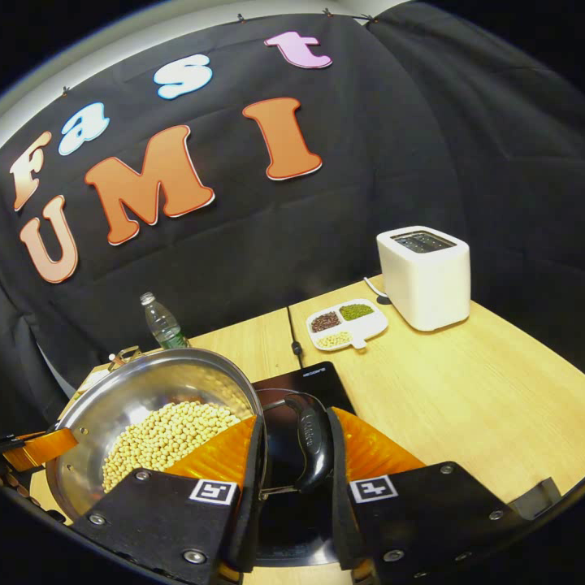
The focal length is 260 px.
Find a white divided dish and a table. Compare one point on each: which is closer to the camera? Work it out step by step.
White divided dish: at (349, 323), depth ≈ 54.5 cm
Table: at (483, 390), depth ≈ 26.4 cm
Compare the depths: 26.4 < 54.5
Closer to the camera: table
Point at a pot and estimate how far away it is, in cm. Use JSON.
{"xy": [150, 398], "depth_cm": 25.5}
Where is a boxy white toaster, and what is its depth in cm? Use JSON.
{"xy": [424, 276], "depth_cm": 37.6}
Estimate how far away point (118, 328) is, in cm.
77.8
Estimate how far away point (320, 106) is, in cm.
57.1
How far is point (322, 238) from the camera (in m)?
0.765
